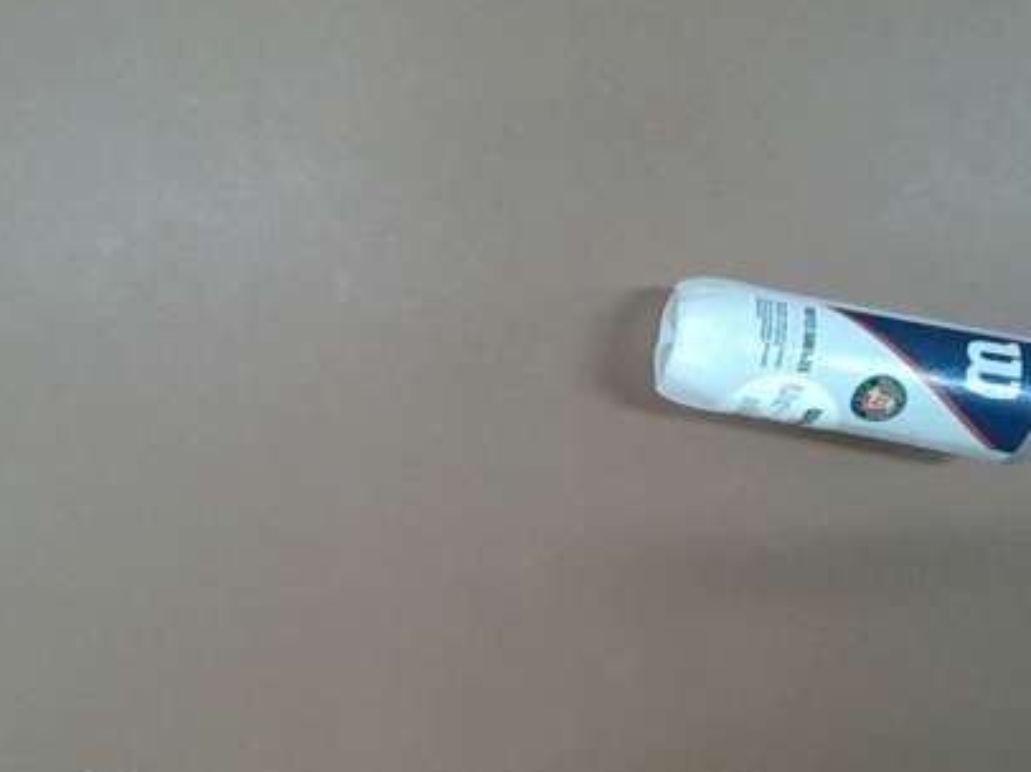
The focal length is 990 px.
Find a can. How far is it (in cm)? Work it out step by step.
Pixel: (755, 351)
Endpoints: (846, 432), (868, 307)
Apparent size = sqrt((868 - 846)^2 + (432 - 307)^2) = 127 px
Actual size: about 7.1 cm
Distance from the camera = focal length * actual size / apparent size = 990 * 7.1 / 127 = 55.3 cm
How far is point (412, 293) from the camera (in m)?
0.609
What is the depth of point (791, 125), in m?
0.585
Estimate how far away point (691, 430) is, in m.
0.621
